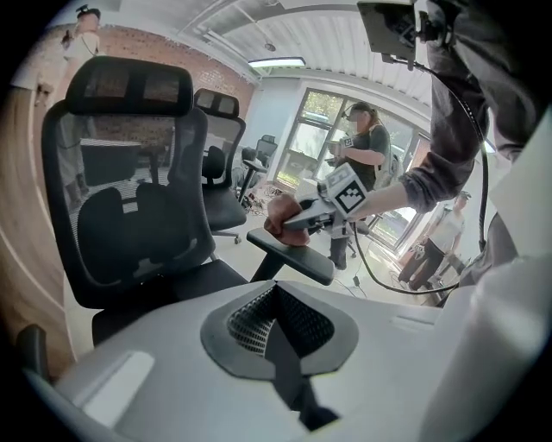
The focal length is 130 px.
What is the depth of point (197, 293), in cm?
32.6
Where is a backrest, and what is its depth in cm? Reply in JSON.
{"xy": [227, 128], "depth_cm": 84.2}
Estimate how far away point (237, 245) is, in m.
1.186
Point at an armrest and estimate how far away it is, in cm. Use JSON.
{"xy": [304, 260], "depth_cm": 29.8}
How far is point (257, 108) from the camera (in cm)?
280.5
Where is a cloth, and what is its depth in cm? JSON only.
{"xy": [285, 206], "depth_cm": 28.6}
